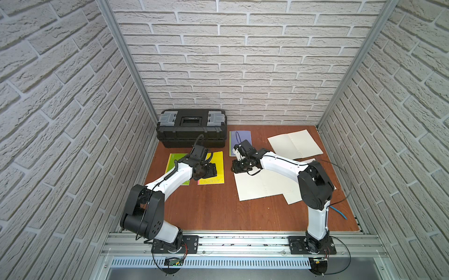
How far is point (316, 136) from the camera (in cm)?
117.9
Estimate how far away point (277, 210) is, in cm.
85.9
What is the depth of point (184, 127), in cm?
97.4
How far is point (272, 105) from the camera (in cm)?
114.7
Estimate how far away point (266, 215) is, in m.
0.846
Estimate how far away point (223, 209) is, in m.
0.858
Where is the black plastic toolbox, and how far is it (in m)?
(178, 128), 0.971 m
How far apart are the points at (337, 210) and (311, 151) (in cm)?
37.2
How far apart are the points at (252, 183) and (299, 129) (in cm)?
56.9
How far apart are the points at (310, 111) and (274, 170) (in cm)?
74.5
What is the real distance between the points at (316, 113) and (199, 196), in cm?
96.5
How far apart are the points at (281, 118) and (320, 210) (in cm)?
80.0
